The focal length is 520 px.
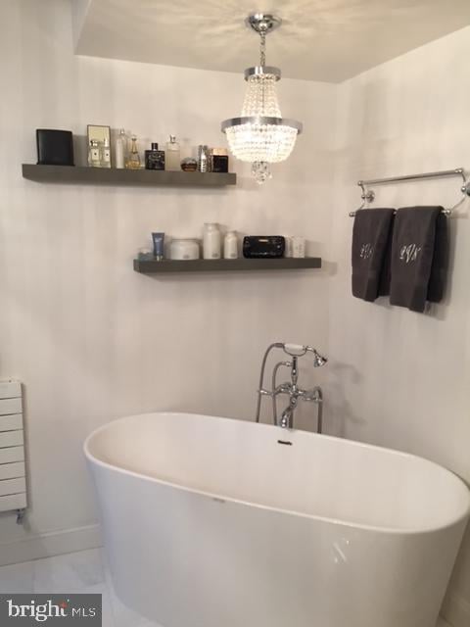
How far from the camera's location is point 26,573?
8.23 feet

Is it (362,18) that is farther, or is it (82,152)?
(82,152)

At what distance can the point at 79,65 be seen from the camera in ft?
7.78

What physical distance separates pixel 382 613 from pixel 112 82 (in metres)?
2.49

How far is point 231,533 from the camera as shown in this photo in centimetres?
195

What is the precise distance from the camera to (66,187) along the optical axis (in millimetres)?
2432

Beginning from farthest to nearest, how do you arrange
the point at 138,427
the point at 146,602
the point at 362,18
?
the point at 138,427 > the point at 146,602 > the point at 362,18

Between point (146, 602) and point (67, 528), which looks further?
point (67, 528)

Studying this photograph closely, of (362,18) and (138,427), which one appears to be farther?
(138,427)

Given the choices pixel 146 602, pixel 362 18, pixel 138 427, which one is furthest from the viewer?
pixel 138 427

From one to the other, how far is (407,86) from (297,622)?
2.28m

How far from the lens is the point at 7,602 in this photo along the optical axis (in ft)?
7.58

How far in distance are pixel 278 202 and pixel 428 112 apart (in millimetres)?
891

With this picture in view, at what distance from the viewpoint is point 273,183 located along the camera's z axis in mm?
2814

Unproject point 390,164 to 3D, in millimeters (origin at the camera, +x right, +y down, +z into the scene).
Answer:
(744, -716, 2486)

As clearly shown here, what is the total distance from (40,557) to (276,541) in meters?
1.42

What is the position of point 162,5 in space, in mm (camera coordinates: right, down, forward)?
(-253, -1070, 1801)

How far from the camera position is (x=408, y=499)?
224 cm

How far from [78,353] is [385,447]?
161 cm

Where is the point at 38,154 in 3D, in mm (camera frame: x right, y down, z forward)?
(-870, -705, 2297)

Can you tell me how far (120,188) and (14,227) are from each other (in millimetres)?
527

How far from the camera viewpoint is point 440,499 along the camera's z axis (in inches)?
82.7

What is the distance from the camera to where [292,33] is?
2.04 m
